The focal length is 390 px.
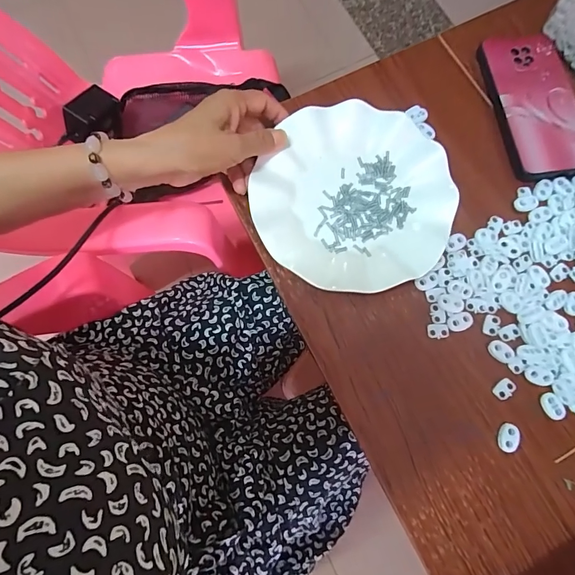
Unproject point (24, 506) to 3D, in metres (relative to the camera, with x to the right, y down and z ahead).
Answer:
(-0.116, 0.096, 0.171)

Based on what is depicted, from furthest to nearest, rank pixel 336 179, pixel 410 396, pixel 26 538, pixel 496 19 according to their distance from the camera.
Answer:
pixel 496 19 > pixel 336 179 > pixel 410 396 > pixel 26 538

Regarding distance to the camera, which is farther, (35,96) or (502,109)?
(35,96)

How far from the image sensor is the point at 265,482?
0.401 m

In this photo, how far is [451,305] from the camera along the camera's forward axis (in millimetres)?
349

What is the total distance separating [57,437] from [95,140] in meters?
0.223

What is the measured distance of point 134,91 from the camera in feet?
2.137

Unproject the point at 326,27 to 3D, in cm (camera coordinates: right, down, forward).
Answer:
(11.0, -73.1, 109.0)

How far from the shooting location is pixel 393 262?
0.347m

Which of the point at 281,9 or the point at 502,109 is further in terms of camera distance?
the point at 281,9

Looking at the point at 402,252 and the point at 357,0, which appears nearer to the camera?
the point at 402,252

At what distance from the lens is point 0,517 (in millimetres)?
165

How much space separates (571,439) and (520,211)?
0.209 metres

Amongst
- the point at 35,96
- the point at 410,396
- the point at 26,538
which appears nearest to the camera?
the point at 26,538

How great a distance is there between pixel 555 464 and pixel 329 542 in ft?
0.999

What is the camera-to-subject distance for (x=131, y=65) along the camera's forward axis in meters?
0.699

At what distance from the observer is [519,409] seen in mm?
331

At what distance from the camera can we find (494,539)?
310 mm

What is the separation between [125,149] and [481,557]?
0.431 meters

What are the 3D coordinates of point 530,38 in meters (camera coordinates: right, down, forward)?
(0.262, -0.268, 0.417)

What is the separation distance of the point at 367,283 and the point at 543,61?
12.45 inches

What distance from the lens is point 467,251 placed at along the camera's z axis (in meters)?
0.364
